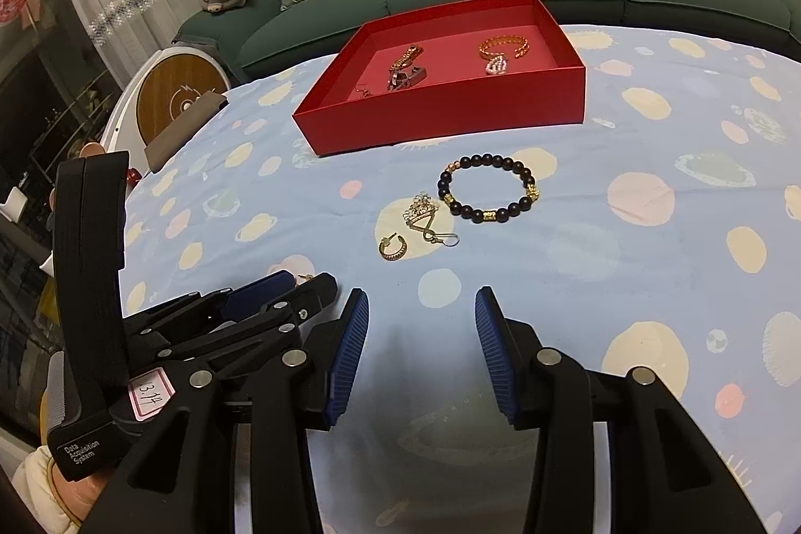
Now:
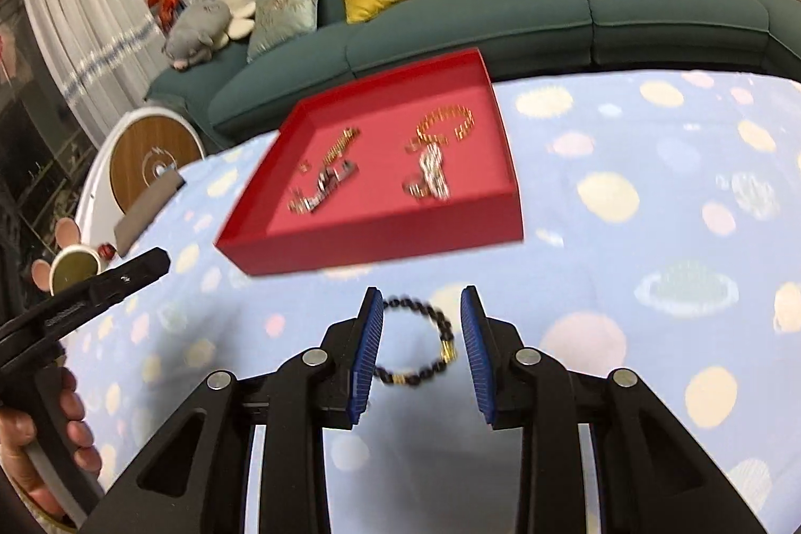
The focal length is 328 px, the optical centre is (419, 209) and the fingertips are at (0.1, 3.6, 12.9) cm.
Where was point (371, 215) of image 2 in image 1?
[457, 82]
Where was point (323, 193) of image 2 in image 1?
[395, 87]
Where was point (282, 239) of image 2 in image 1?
[362, 111]
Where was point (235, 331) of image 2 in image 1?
[302, 201]
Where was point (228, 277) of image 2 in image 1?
[291, 161]
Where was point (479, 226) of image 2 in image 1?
[551, 99]
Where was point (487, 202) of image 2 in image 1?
[561, 75]
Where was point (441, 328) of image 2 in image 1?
[523, 176]
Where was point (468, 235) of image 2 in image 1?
[540, 108]
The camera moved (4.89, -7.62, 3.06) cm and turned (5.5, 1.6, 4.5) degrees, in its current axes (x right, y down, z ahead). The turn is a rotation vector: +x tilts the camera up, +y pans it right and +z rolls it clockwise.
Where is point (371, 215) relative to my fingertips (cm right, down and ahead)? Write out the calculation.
In image 1: (457, 82)
Lens distortion: too large to triangulate
Depth by eye ~ 19.4 cm
Right of the camera = (x - centre x) * depth / focal length = (371 - 419) * 19.4 / 328 = -2.8 cm
Down from the camera = (y - centre y) * depth / focal length = (215 - 209) * 19.4 / 328 = 0.4 cm
Offset = (right, down, depth) - fingertips = (-2.8, 0.4, 19.4) - (0.1, 3.6, 12.9) = (-2.9, -3.2, 6.5) cm
Between the fingers? no
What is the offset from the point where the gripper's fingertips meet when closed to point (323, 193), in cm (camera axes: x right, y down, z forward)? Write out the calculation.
In image 1: (395, 87)
Lens distortion: too large to triangulate
Depth by eye ~ 30.2 cm
Right of the camera ~ -9.1 cm
Down from the camera ~ -1.6 cm
Offset = (right, down, depth) - fingertips = (-9.1, -1.6, 30.2) - (0.1, 3.6, 12.9) = (-9.2, -5.2, 17.3) cm
Between the fingers? no
